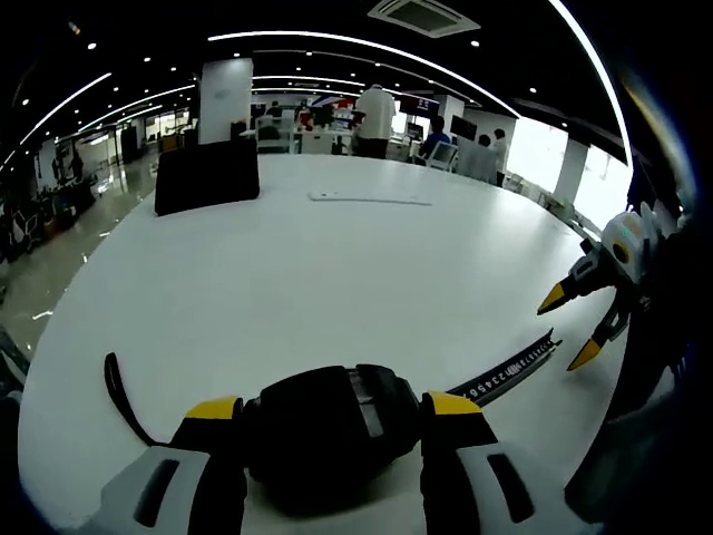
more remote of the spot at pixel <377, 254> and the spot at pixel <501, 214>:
spot at pixel <501, 214>
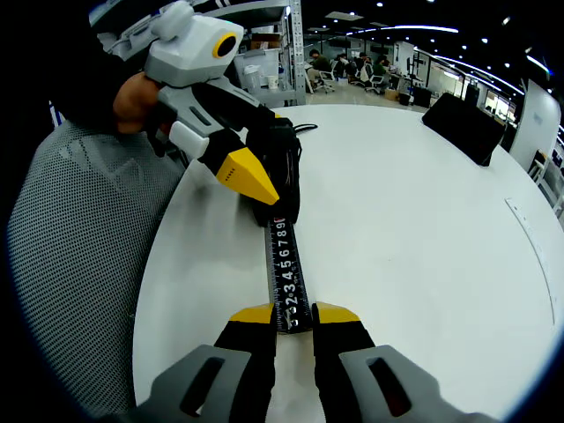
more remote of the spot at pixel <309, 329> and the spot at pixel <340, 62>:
spot at pixel <340, 62>
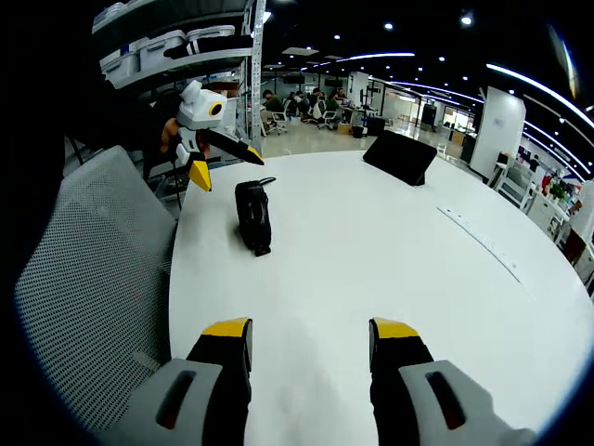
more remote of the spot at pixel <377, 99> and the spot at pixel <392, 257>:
spot at pixel <377, 99>
